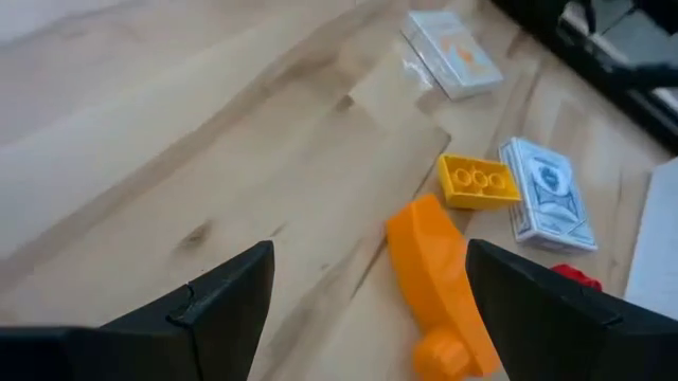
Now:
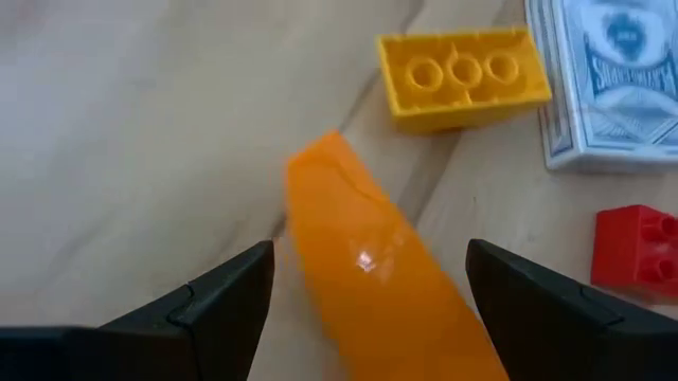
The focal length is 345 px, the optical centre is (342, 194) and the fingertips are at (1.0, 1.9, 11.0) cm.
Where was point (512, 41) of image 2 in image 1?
[500, 169]
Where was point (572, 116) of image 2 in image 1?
[529, 212]
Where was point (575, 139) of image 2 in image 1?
[532, 223]
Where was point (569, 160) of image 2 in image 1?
[528, 236]
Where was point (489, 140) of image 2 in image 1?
[486, 220]
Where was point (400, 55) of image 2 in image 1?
[451, 164]
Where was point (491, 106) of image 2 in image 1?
[494, 198]
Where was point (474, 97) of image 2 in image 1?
[484, 193]
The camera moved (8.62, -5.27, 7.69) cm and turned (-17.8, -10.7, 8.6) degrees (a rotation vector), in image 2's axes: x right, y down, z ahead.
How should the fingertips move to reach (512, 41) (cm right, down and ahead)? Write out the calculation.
In image 1: (500, 169)
Lens distortion: small
Without the rotation = (500, 169) rotated by (17.8, 10.7, -8.6) degrees = (591, 10)
Disparity in x = 591 - 512 = 79 px
Pixels from centre = 591 - 342 = 249 px
Depth = (focal length * move right - pixels from centre * move ahead) / disparity = (345 * 8.62 - 249 * 7.69) / 79 = (2973.9 - 1914.81) / 79 = 1059.09 / 79 = 13.4 cm
Right of the camera = (x - centre x) * depth / focal length = (512 - 342) * 13.4 / 345 = 6.6 cm
Down from the camera = (y - centre y) * depth / focal length = (41 - 194) * 13.4 / 345 = -5.9 cm
Offset = (right, down, depth) - fingertips = (6.6, -5.9, 13.4) - (1.0, 1.9, 11.0) = (5.6, -7.8, 2.4) cm
Between the fingers? no
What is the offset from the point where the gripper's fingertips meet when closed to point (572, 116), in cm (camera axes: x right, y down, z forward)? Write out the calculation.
In image 1: (529, 212)
Lens distortion: small
Without the rotation = (529, 212) rotated by (17.8, 10.7, -8.6) degrees = (628, 58)
Disparity in y = 58 - 116 = -58 px
Pixels from centre = 58 - 194 = -136 px
Depth = (focal length * move down - pixels from centre * move ahead) / disparity = (345 * (-5.27) - (-136) * 7.69) / (-58) = (-1818.15 - (-1045.84)) / (-58) = -772.31 / (-58) = 13.3 cm
Right of the camera = (x - centre x) * depth / focal length = (572 - 342) * 13.3 / 345 = 8.9 cm
Down from the camera = (y - centre y) * depth / focal length = (116 - 194) * 13.3 / 345 = -3.0 cm
Offset = (right, down, depth) - fingertips = (8.9, -3.0, 13.3) - (1.0, 1.9, 11.0) = (7.9, -4.9, 2.3) cm
Between the fingers? no
